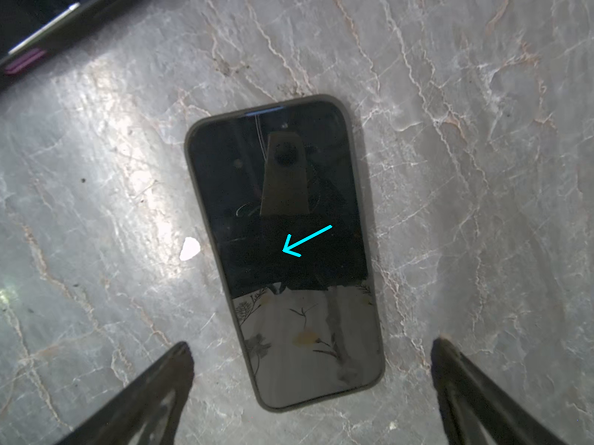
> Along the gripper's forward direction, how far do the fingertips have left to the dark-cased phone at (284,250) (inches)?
1.8 inches
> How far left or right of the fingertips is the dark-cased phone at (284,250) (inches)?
0.5 inches left
